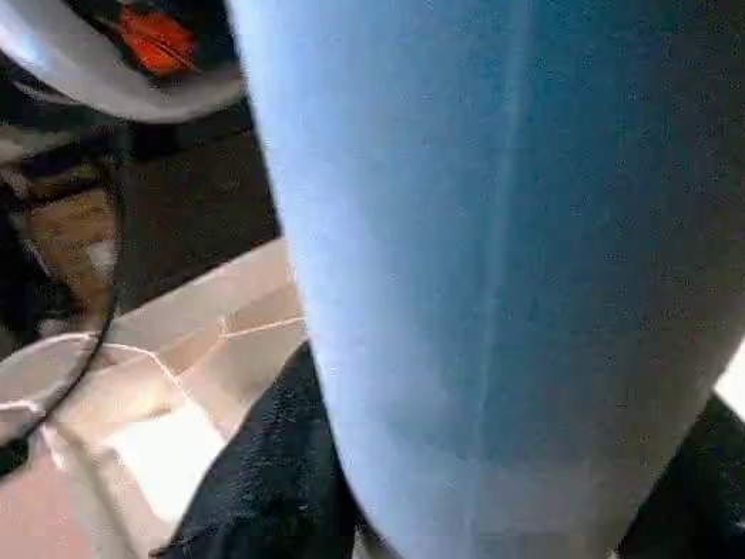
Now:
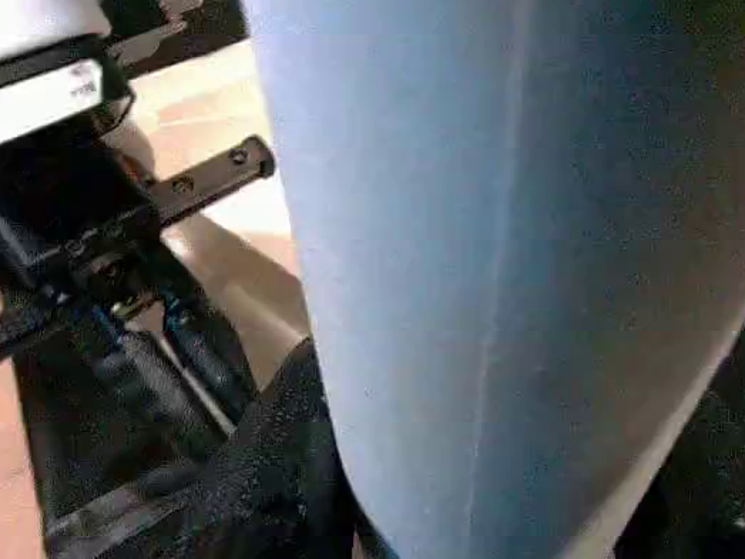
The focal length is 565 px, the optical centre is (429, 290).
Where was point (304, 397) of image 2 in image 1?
on the gripper
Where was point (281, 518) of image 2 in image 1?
on the gripper
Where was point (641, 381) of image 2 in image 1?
on the gripper
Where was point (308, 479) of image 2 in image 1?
on the gripper
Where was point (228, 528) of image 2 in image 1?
on the gripper
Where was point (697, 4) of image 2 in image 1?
on the gripper
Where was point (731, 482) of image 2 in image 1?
on the gripper
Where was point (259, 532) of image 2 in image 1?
on the gripper
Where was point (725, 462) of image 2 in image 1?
on the gripper
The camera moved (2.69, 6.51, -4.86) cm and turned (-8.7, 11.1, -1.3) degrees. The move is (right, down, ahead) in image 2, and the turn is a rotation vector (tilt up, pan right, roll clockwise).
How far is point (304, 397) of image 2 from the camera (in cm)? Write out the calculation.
In image 1: it moves with the camera, so can't triangulate
Estimated depth: about 8.4 cm
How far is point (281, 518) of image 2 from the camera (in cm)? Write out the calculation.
In image 1: it moves with the camera, so can't triangulate
Estimated depth: about 6.8 cm
